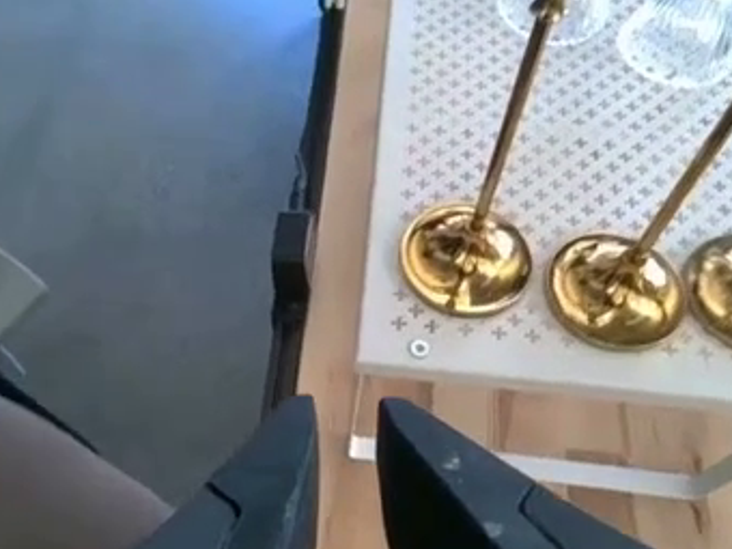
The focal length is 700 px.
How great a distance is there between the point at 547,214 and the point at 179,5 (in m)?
1.824

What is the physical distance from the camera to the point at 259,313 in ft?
4.722

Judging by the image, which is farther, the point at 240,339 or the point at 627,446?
the point at 240,339

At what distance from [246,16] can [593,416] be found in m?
1.716

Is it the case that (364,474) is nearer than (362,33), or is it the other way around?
(364,474)

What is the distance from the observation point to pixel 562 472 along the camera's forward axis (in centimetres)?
46.9

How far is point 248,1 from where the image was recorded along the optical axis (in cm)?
195.9

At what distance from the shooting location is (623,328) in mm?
344

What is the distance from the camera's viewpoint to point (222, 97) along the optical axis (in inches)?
69.22

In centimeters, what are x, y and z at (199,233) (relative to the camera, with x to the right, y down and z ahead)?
(-37.5, -9.1, 153.6)

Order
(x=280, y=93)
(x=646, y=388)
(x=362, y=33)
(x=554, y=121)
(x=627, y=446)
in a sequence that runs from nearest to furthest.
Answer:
(x=646, y=388)
(x=554, y=121)
(x=627, y=446)
(x=362, y=33)
(x=280, y=93)

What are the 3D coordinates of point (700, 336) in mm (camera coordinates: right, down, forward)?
(159, 30, 352)

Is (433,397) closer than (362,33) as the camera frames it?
Yes

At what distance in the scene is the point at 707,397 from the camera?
336mm

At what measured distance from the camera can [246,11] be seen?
1931 millimetres

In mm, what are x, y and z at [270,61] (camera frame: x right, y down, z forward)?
(-255, -555, 1829)

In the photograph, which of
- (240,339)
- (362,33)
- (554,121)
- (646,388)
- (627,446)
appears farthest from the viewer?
(240,339)

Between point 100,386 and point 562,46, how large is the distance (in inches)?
45.15

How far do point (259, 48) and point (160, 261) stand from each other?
2.287ft

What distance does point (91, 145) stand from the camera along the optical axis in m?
1.662

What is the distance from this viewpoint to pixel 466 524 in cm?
6.9

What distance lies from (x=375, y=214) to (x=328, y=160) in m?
0.229

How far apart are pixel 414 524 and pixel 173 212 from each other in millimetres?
1552
